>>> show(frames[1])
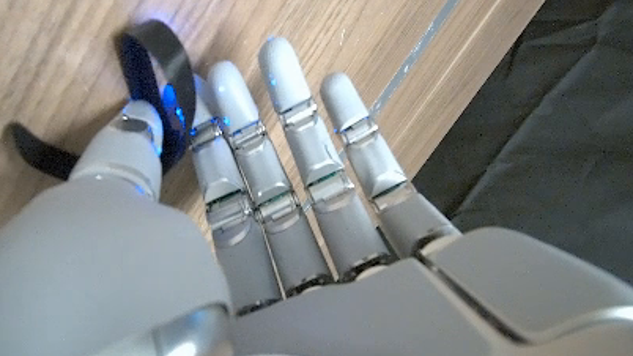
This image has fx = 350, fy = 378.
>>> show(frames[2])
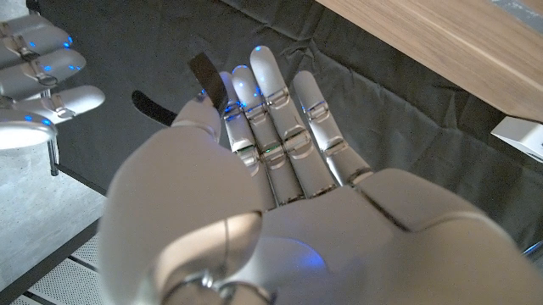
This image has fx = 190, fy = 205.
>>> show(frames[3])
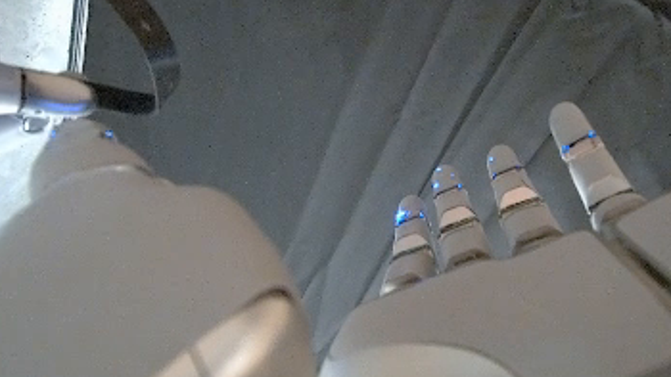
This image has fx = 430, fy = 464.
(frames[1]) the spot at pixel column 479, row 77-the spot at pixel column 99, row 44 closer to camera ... The spot at pixel column 99, row 44
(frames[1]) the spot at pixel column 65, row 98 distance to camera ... 4 inches
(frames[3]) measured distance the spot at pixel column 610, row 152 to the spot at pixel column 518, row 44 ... 7 inches
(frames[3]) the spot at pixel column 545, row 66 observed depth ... 20 inches
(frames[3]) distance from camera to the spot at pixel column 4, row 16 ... 36 inches
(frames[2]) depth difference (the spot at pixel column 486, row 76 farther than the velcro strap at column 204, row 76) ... 9 inches
